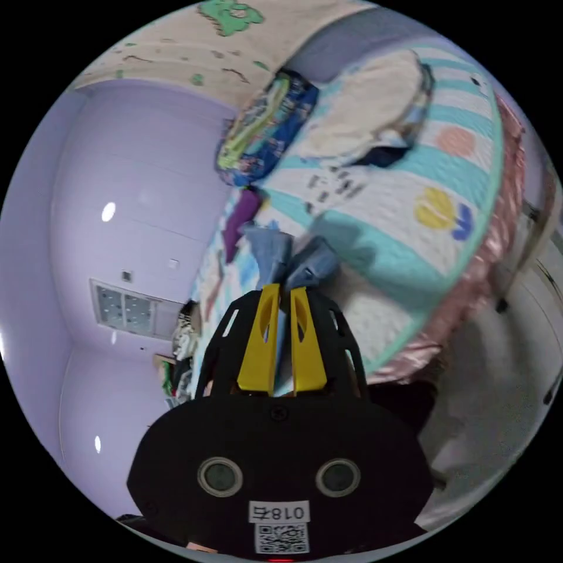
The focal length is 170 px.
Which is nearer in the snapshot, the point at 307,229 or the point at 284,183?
the point at 307,229

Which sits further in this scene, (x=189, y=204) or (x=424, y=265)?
(x=189, y=204)

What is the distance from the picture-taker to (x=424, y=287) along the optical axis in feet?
0.569

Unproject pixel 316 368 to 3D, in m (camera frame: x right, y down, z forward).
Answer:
(0.015, 0.034, 0.065)

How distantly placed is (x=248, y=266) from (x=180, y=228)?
1587 millimetres

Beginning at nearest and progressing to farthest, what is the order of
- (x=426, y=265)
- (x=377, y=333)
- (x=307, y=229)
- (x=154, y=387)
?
(x=426, y=265) → (x=377, y=333) → (x=307, y=229) → (x=154, y=387)

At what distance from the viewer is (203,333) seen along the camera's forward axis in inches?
42.03

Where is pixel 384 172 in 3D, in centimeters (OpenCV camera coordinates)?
(18.6, -20.6, 22.2)

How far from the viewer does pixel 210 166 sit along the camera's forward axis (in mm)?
1428

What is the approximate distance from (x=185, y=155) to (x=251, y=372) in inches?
83.09

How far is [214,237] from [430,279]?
1862 millimetres

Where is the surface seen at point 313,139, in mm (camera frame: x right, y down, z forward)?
(92, -417, 356)

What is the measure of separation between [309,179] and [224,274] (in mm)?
672

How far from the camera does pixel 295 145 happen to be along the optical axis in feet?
2.009

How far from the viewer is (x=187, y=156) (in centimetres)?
127.0

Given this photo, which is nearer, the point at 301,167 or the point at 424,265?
the point at 424,265

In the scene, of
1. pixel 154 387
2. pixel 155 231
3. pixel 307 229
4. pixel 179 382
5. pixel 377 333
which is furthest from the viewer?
pixel 154 387

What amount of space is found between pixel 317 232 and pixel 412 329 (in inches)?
10.85

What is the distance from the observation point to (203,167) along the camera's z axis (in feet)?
4.605

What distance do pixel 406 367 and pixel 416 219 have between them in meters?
0.262

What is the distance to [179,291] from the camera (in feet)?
6.995

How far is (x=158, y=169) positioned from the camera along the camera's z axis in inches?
47.44

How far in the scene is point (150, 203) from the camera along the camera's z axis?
136.6 centimetres
